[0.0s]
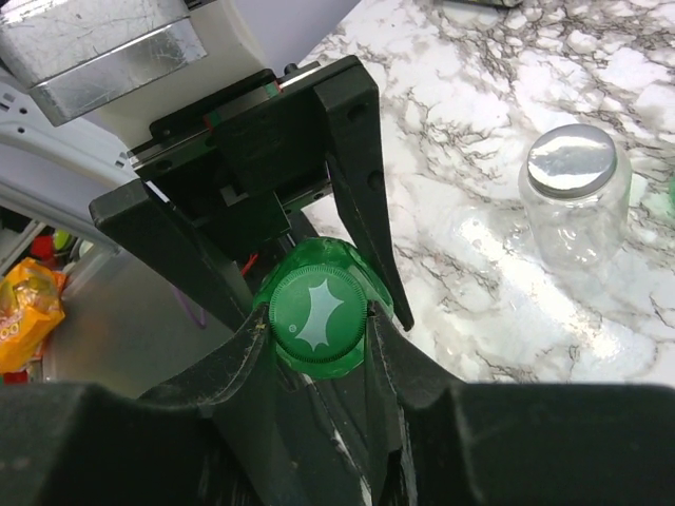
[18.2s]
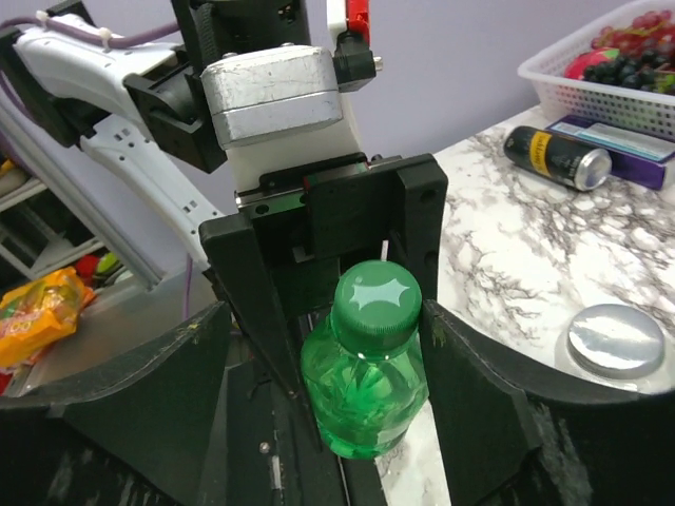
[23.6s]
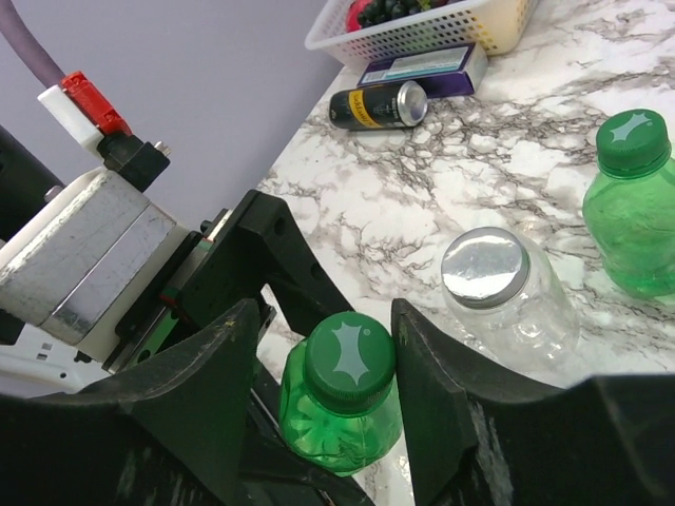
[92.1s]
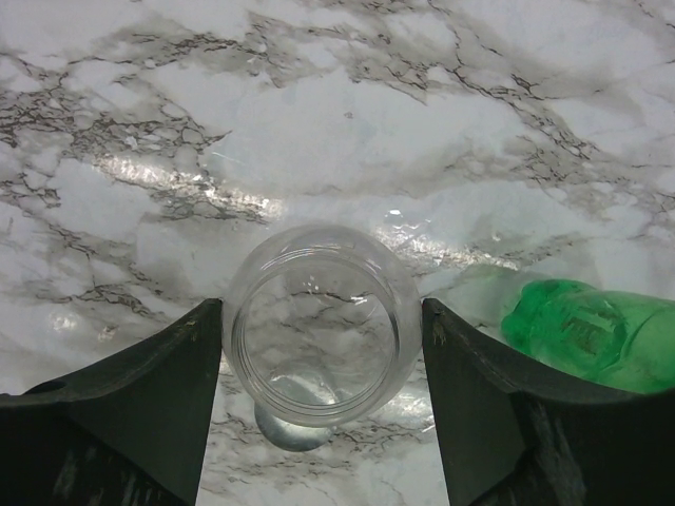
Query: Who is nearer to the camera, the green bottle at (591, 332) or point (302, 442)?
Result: green bottle at (591, 332)
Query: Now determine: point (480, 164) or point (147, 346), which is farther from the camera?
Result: point (480, 164)
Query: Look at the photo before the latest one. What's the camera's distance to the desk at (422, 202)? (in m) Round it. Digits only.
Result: 0.49
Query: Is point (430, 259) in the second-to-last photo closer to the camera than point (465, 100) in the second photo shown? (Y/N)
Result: Y
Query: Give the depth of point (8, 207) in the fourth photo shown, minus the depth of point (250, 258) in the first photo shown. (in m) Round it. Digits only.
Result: -0.33
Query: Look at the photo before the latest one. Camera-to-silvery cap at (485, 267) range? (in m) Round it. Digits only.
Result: 0.25
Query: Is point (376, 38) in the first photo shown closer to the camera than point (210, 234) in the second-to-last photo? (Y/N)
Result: N
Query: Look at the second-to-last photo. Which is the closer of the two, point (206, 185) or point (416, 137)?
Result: point (416, 137)
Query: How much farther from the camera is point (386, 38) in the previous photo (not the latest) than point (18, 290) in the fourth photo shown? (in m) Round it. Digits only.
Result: 0.31
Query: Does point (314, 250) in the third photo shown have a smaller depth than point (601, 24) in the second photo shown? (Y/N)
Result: Y
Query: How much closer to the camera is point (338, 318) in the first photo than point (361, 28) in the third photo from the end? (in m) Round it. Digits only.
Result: 0.02
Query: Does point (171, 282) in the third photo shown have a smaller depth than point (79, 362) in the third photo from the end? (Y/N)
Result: Y
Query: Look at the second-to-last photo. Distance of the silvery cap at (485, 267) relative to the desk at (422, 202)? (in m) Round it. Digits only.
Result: 0.24
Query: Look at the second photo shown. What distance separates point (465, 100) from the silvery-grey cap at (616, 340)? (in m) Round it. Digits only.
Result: 0.61
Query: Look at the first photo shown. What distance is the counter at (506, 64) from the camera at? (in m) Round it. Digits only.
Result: 0.49
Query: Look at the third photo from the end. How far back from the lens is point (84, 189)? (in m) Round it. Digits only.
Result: 0.69
